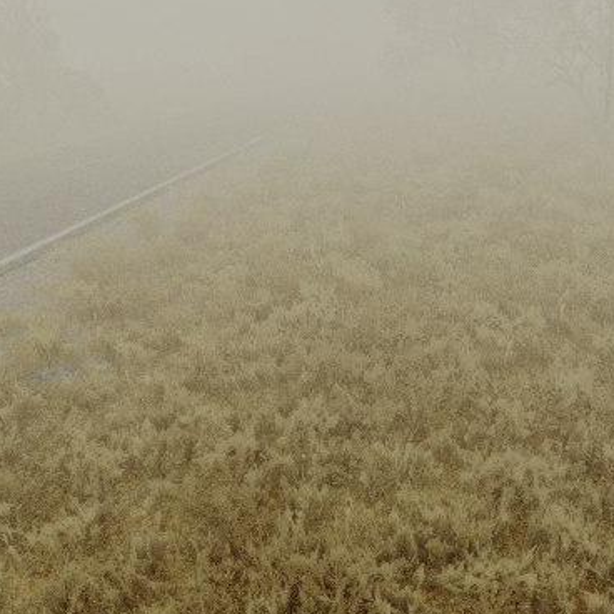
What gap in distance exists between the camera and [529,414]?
5.03 meters

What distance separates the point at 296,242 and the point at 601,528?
6.42m

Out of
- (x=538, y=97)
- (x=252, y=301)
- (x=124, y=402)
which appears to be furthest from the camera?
(x=538, y=97)

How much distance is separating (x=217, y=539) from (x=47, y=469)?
1.86 metres

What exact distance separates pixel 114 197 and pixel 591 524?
11.7 metres

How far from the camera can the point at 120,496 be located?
4937 mm

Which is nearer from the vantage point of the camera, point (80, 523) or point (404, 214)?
point (80, 523)

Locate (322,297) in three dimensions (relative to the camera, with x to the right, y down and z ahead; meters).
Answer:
(0.20, -0.15, 7.30)

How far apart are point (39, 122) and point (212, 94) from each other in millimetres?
12220

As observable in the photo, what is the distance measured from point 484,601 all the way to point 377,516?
1.15 meters

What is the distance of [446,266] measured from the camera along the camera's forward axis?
9.15 m

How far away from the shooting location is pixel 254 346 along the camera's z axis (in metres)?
6.56

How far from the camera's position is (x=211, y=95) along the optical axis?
33.5 metres

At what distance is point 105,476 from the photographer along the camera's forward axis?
15.6ft

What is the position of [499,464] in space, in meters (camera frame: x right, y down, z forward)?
(1.50, 1.21, 4.33)

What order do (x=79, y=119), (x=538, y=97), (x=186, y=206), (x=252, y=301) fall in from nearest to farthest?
(x=252, y=301) < (x=186, y=206) < (x=538, y=97) < (x=79, y=119)

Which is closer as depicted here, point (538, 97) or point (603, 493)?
point (603, 493)

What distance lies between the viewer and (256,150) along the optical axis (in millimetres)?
18075

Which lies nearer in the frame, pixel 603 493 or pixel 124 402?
pixel 603 493

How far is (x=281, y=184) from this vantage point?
523 inches

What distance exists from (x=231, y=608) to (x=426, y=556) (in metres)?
1.65

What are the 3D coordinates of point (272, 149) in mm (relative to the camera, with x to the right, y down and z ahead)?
(-1201, -5462, 17972)

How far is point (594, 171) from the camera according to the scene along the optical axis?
12.8 meters
